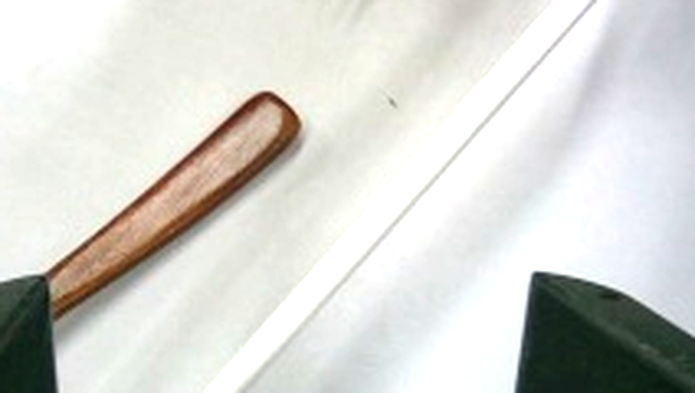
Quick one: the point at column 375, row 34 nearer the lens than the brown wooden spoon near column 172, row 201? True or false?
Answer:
false
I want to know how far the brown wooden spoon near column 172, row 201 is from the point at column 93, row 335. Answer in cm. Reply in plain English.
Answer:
Straight line: 3.7 centimetres.
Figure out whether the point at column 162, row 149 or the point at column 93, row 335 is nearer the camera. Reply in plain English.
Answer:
The closer one is the point at column 93, row 335.
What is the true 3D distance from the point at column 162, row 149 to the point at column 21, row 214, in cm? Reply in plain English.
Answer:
That's roughly 3.9 centimetres.
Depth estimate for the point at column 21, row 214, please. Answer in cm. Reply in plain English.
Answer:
Approximately 16.7 centimetres.
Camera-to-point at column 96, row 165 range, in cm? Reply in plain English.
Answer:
Roughly 17.6 centimetres.
